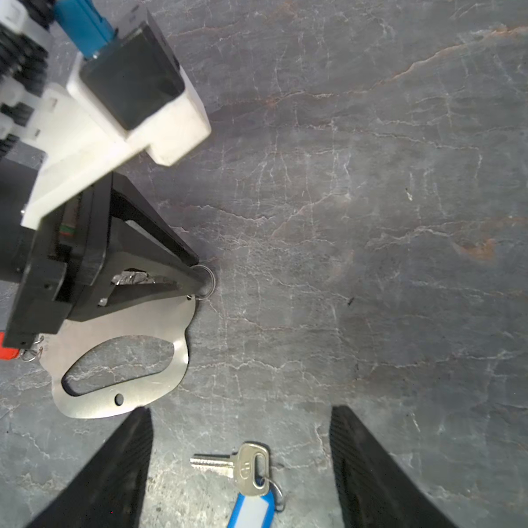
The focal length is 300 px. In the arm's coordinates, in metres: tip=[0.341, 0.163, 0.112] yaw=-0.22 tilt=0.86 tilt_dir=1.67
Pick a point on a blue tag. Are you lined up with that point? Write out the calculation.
Blue tag: at (254, 508)
Going straight down, the gripper lands at: (291, 394)
Offset right in the picture ≈ -0.024 m
Offset up in the picture ≈ -0.057 m
Picture right, in the arm's axes = (cos(yaw), sin(yaw)) = (cos(-0.22), sin(-0.22)) = (0.976, -0.218)
Picture up, in the arm's axes = (-sin(yaw), cos(yaw)) = (0.218, 0.976)
Move = offset right * picture right + offset up * picture up = -0.024 * (0.976, -0.218) + (-0.057) * (0.218, 0.976) = (-0.036, -0.050) m
Goal = tip + move = (0.341, 0.163) + (-0.036, -0.050) = (0.305, 0.113) m
Distance to move = sqrt((-0.036)^2 + (-0.050)^2) = 0.062 m
Lined up (within 0.02 m)? 0.062 >= 0.02, so no
